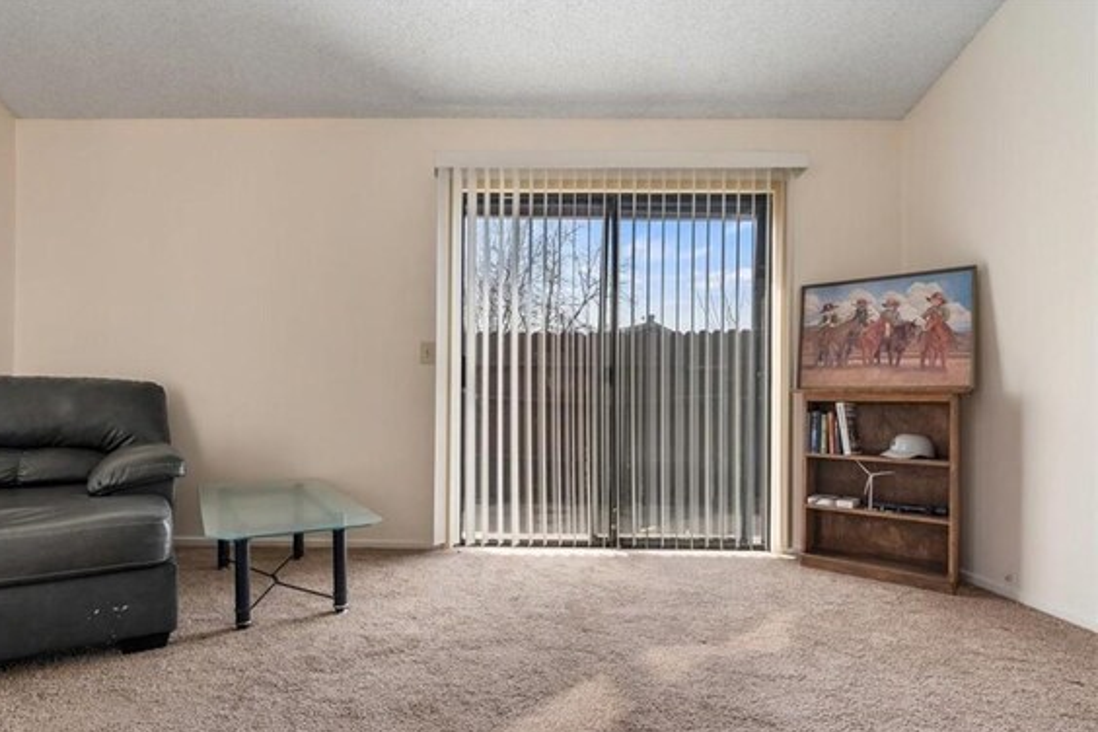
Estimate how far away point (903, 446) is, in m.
2.645
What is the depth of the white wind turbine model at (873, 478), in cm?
285.9
